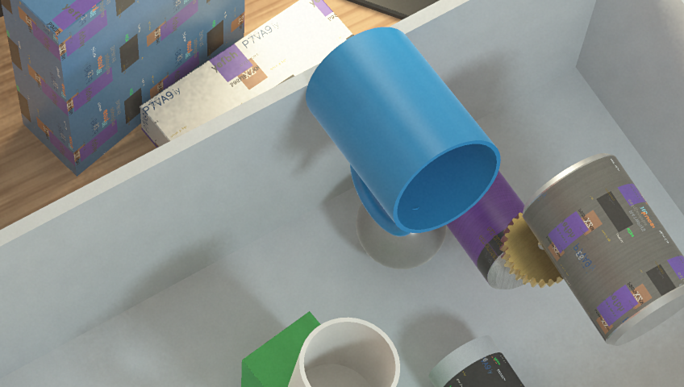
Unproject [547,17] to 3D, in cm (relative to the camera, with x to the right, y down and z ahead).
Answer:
(14.8, -12.7, 162.3)

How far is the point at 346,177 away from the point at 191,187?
183 millimetres

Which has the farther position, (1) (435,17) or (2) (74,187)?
(2) (74,187)

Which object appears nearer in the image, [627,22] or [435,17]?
[435,17]

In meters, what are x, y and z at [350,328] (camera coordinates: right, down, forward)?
(0.006, 0.089, 1.488)

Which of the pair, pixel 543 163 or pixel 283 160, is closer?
pixel 283 160

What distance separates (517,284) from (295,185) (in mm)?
177

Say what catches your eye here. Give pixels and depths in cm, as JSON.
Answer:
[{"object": "can", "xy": [608, 247], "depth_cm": 145.6}]

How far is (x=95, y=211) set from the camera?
1.463m

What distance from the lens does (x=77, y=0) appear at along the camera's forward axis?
4.919 ft

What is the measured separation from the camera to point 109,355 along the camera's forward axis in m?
1.628

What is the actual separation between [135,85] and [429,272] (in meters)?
0.257

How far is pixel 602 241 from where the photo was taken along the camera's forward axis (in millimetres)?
1458

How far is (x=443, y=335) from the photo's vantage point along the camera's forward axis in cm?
164.7

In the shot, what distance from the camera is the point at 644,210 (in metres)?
1.475

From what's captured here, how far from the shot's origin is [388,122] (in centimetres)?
143.4

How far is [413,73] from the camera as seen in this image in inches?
57.28

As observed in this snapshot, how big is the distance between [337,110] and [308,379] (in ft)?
0.654
